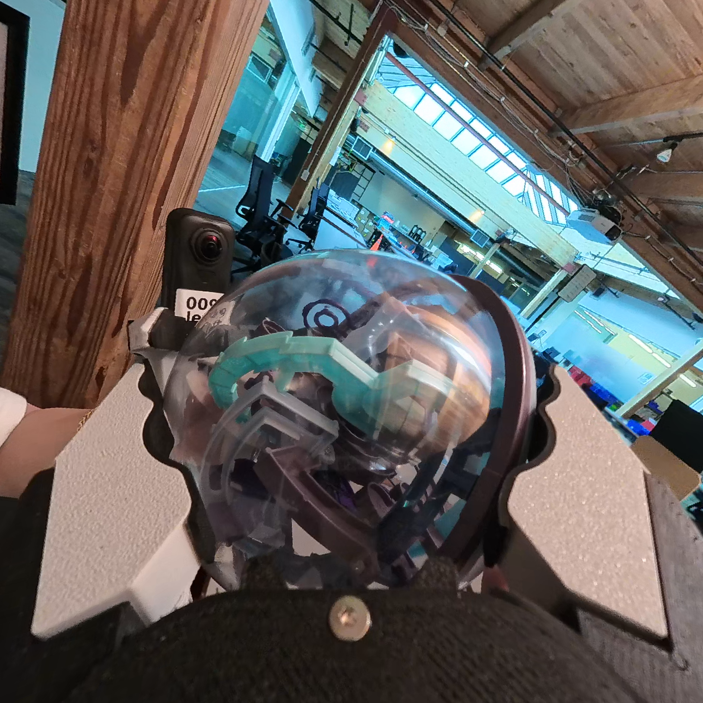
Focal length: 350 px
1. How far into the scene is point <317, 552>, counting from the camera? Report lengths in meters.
Roughly 0.099 m.
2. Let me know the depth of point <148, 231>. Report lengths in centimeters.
Depth: 60.0 cm.
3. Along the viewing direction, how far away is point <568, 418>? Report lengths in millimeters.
Estimated at 92 mm.
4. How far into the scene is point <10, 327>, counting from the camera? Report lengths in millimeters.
It's roughly 653 mm from the lens.
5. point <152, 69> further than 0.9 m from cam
No.
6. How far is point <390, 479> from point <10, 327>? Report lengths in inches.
It's about 33.7 in.
